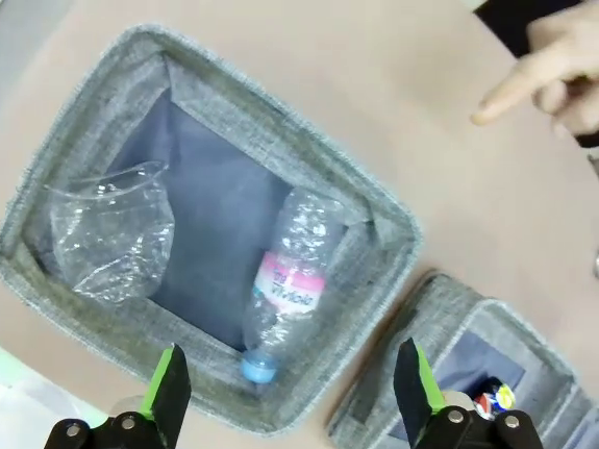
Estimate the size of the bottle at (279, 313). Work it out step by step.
Physical size ≈ 17.2 cm
Edge pixels: (256, 383), (319, 195)
Size in pixels = √((319 − 256)² + (383 − 195)²) = 198 px
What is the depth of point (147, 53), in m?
0.259
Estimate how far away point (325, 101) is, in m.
0.328
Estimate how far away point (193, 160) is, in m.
0.314
